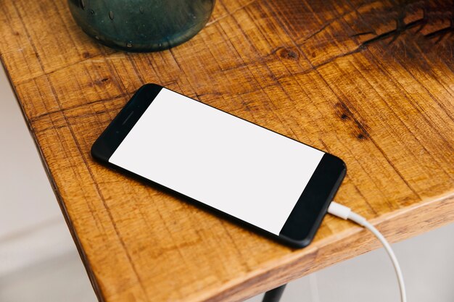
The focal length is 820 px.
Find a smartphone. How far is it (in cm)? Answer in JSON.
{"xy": [222, 164], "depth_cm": 46.9}
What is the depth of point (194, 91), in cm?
50.8
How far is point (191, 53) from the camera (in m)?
0.529
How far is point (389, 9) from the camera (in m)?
0.552
